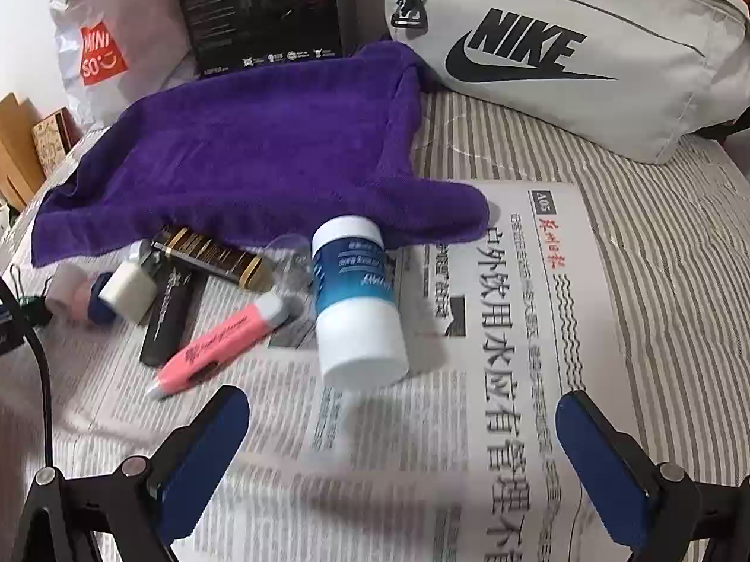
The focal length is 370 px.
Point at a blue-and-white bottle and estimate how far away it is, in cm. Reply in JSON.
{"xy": [356, 307], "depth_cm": 14.3}
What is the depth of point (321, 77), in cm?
30.2
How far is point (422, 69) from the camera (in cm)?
28.3
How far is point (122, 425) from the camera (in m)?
0.139
